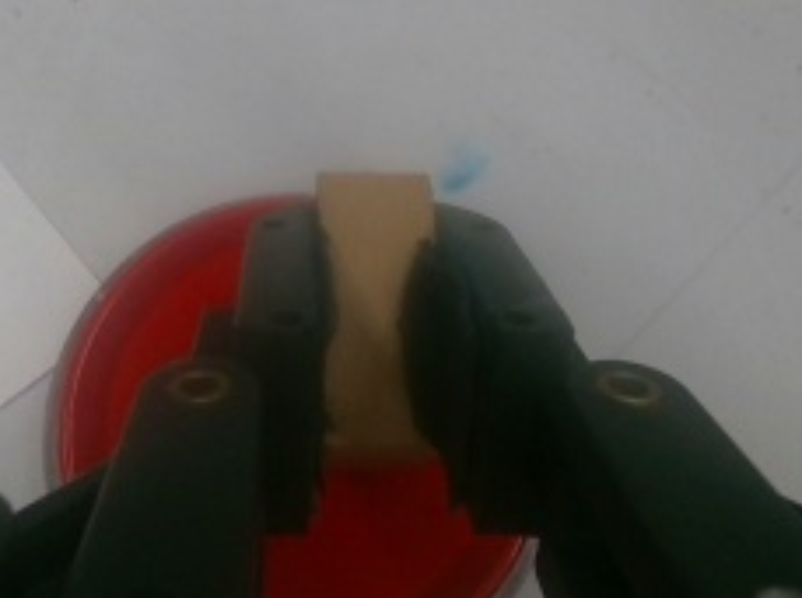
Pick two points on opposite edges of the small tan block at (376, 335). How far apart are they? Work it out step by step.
True span ≈ 3.8 cm
Edges: (374, 172), (378, 462)
Span in pixels = sqrt((378 - 374)^2 + (462 - 172)^2) = 290 px
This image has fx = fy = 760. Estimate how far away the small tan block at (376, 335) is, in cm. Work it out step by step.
Depth = focal length * true span / span in pixels = 760 * 3.8 / 290 = 10.0 cm
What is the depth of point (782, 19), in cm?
17.9
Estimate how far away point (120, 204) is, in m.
0.149
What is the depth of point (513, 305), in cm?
8.2
